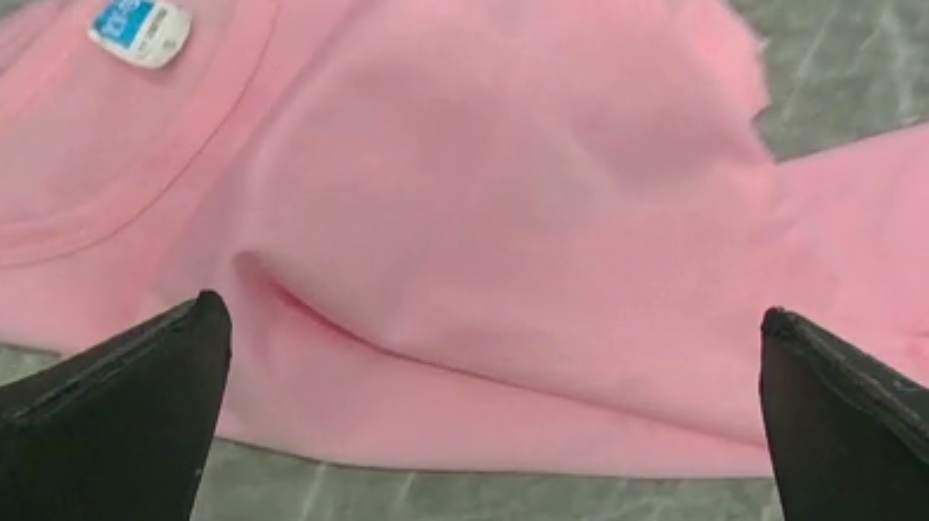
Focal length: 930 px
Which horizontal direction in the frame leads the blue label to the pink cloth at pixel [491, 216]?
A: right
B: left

A

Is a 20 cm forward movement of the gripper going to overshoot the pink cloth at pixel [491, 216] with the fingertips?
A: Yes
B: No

A

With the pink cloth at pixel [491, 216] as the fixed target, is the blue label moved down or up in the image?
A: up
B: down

B

